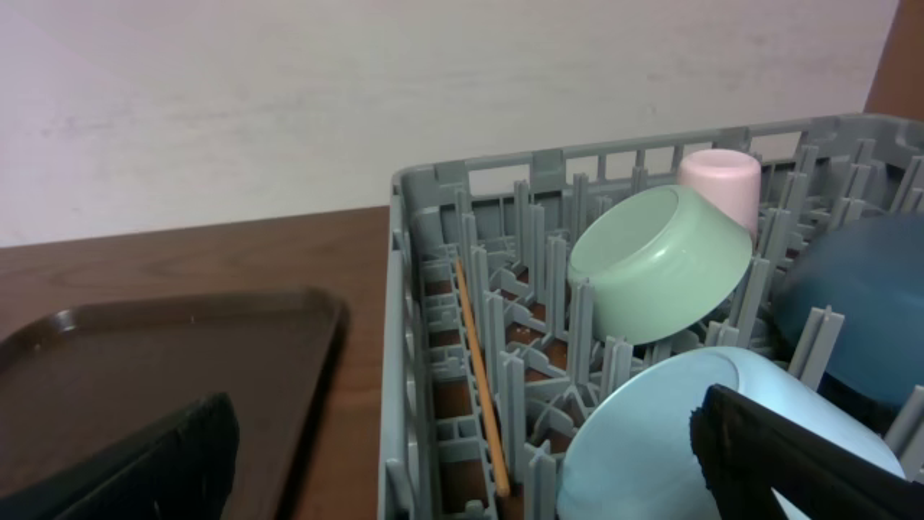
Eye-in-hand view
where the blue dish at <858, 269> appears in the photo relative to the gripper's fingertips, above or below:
above
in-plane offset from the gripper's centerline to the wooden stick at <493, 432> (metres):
right: 0.020 / down: 0.135
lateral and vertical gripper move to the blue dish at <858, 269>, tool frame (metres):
right: 0.213 / down: 0.037
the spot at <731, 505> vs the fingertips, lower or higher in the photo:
lower
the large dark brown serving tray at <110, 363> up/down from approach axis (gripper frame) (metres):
down: 0.181
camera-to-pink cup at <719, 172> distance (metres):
0.351
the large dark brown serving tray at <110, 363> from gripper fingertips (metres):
0.439
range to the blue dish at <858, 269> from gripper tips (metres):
0.265
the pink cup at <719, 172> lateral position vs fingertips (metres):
right: 0.196
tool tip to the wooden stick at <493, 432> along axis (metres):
0.135
